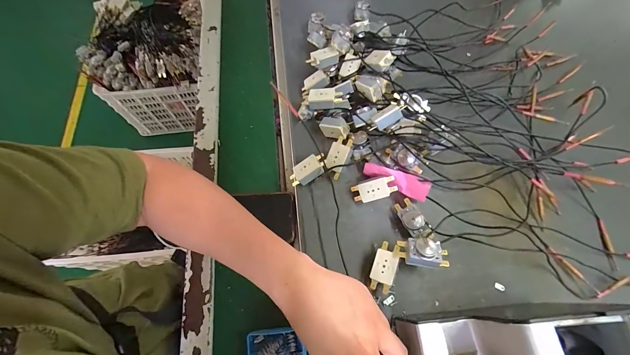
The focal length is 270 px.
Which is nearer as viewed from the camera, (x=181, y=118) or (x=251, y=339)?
(x=251, y=339)

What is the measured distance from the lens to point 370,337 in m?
0.244

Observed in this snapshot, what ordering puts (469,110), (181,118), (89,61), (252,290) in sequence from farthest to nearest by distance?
(181,118)
(89,61)
(469,110)
(252,290)

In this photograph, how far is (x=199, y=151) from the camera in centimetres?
45.5

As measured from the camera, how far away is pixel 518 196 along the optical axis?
398mm

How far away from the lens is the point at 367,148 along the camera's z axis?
0.396 metres

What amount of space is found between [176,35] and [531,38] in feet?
3.220

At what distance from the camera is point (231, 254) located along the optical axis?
0.964 feet

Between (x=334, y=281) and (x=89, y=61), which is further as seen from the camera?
(x=89, y=61)

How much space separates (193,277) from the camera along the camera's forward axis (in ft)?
1.251

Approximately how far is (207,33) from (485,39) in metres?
0.535

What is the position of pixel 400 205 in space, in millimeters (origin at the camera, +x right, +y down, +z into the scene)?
(118, 39, 378)

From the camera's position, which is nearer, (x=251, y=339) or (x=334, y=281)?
(x=334, y=281)

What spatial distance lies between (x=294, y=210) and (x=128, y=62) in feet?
2.901

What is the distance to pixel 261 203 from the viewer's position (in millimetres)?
407

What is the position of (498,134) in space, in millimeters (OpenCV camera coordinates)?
(259, -61, 387)

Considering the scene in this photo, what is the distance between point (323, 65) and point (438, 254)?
0.315 metres

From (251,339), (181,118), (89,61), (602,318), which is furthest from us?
(181,118)

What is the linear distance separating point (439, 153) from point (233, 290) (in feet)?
1.179

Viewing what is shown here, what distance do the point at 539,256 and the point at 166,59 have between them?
1.082 metres

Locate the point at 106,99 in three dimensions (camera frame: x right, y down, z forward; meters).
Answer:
(-0.765, -0.288, 1.005)

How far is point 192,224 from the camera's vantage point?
0.967ft

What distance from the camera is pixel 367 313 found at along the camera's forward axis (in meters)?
0.261
